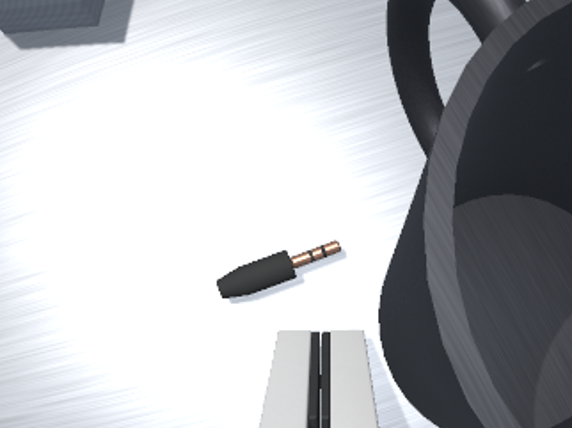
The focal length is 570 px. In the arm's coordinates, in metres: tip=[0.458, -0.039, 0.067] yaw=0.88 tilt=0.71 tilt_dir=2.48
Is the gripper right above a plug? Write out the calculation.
Plug: at (270, 270)
Going straight down, the gripper lands at: (322, 346)
Gap right in the image ≈ -0.014 m
Gap up in the image ≈ 0.020 m
Image right, in the arm's axes = (cos(yaw), sin(yaw)) = (cos(0.88), sin(0.88)) = (0.637, 0.771)
Image up, in the arm's axes = (-sin(yaw), cos(yaw)) = (-0.771, 0.637)
Move = gap right × image right + gap up × image up = -0.014 × (0.637, 0.771) + 0.020 × (-0.771, 0.637) = (-0.024, 0.002) m
Target = tip + move = (0.458, -0.039) + (-0.024, 0.002) = (0.434, -0.037) m
Distance to move = √((-0.024)² + 0.002²) = 0.024 m
Lined up (within 0.02 m)? 0.024 ≥ 0.02, so no
